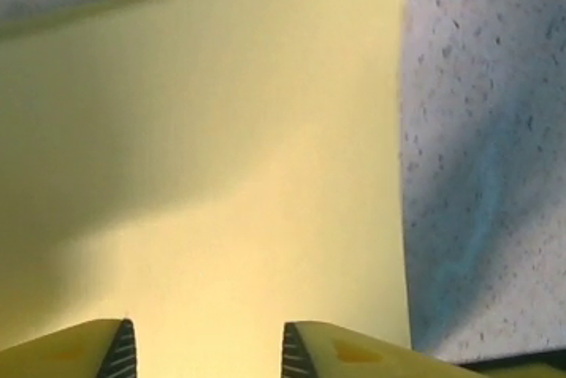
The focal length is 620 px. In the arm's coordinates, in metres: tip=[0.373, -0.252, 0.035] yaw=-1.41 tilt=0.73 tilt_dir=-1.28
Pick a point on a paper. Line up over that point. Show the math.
Paper: at (170, 159)
Going straight down, the gripper lands at: (127, 283)
Error right in the image ≈ 0.010 m
Error up in the image ≈ 0.022 m
Image right, in the arm's axes = (cos(yaw), sin(yaw)) = (cos(-1.41), sin(-1.41)) = (0.160, -0.987)
Image up, in the arm's axes = (-sin(yaw), cos(yaw)) = (0.987, 0.160)
Move = error right × image right + error up × image up = 0.010 × (0.160, -0.987) + 0.022 × (0.987, 0.160) = (0.023, -0.006) m
Goal = tip + move = (0.373, -0.252) + (0.023, -0.006) = (0.396, -0.258) m
Distance to move = √(0.023² + (-0.006)²) = 0.024 m
Already lined up (within 0.02 m)? 0.024 ≥ 0.02, so no
